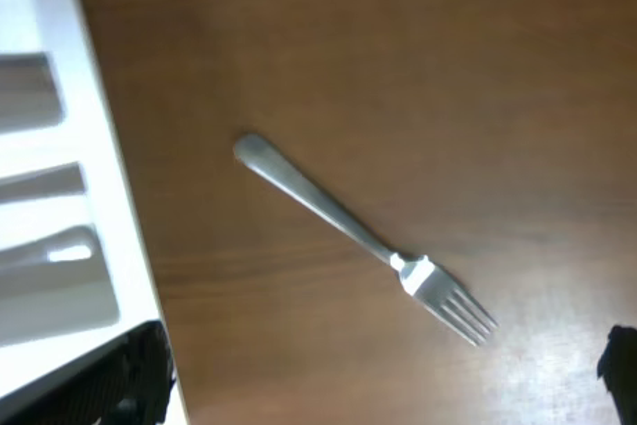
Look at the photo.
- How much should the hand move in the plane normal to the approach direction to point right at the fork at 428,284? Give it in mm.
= right: 26 and down: 108
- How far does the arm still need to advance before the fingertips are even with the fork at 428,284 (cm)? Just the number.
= 16.2
